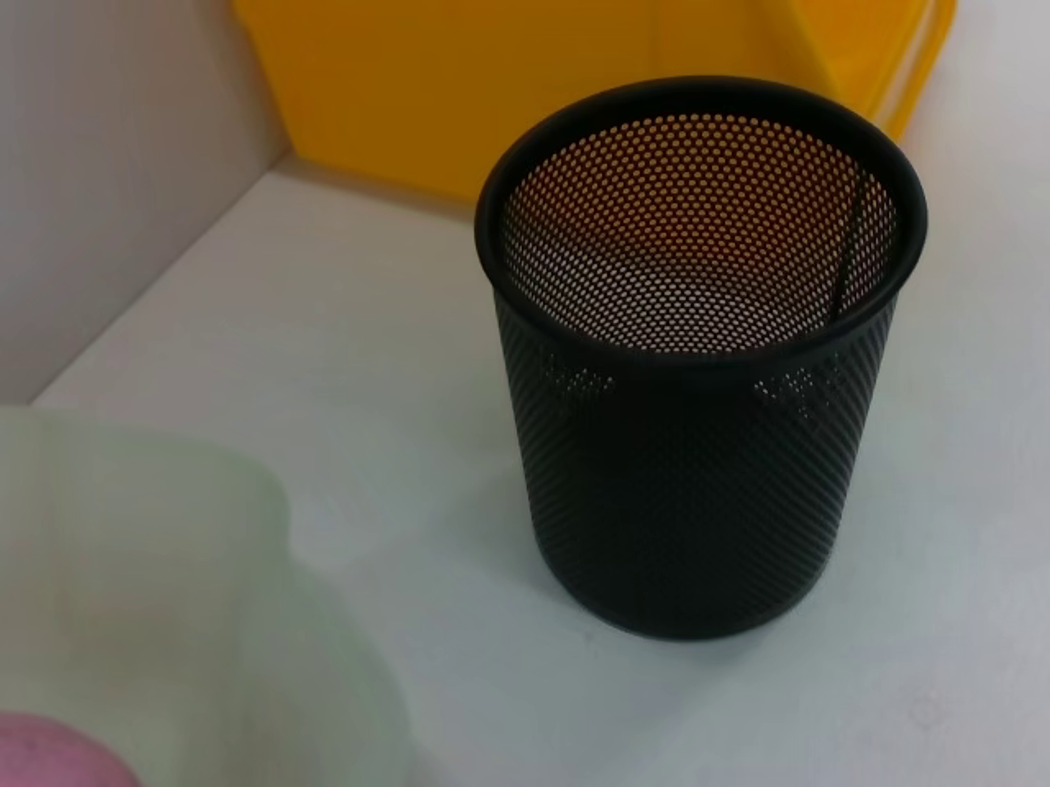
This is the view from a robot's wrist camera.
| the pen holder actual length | 0.127m |
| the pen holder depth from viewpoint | 0.167m |
